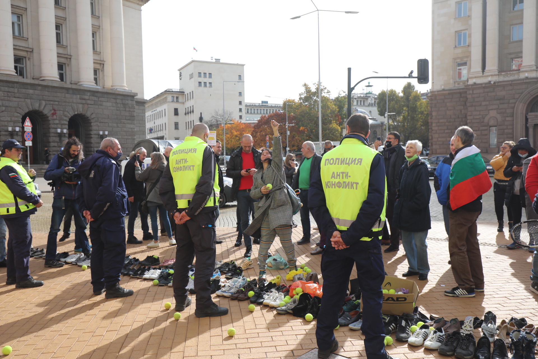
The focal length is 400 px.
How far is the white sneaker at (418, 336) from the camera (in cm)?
396.1
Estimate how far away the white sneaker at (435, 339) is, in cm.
384.6
